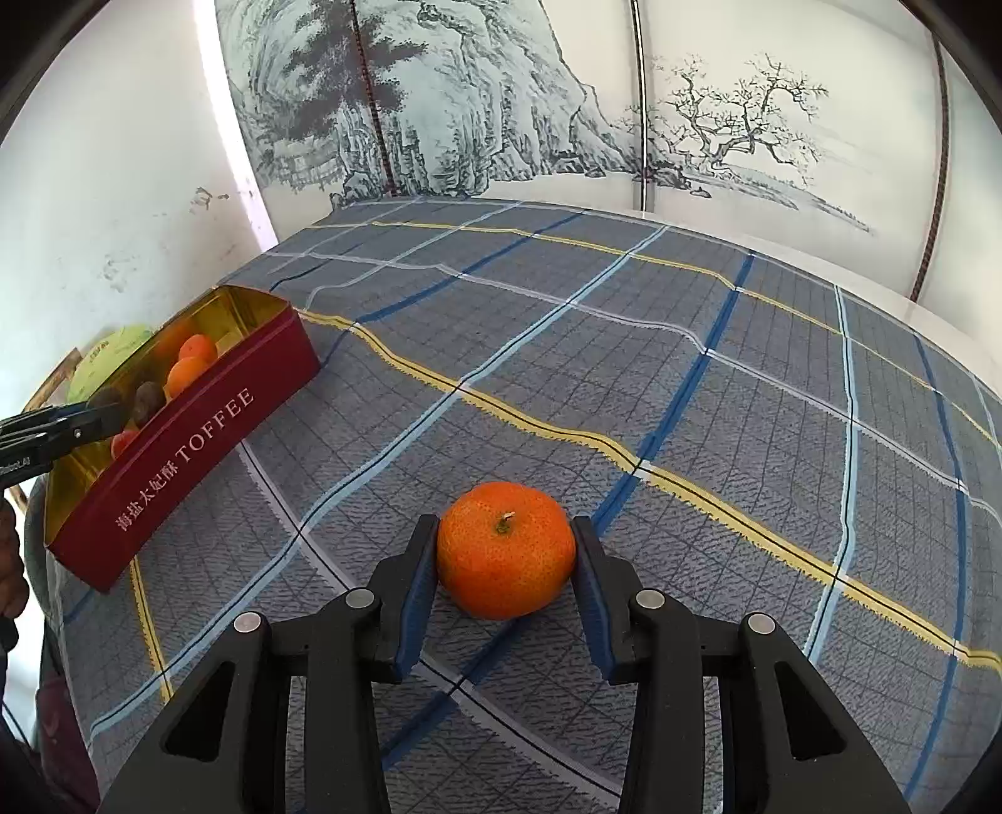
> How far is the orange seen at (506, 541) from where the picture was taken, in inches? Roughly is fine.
about 4 in
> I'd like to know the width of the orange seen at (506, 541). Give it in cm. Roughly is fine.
about 4 cm
